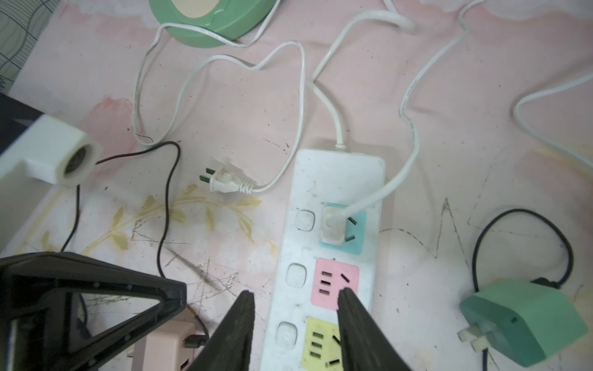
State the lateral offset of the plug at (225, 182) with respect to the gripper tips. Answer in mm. 74 left
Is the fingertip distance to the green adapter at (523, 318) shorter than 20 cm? yes
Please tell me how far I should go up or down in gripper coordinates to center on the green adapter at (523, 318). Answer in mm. 34 down
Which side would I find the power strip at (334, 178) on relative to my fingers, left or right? right
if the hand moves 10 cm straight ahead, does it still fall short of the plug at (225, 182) yes
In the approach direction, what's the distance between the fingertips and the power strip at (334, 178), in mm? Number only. 104
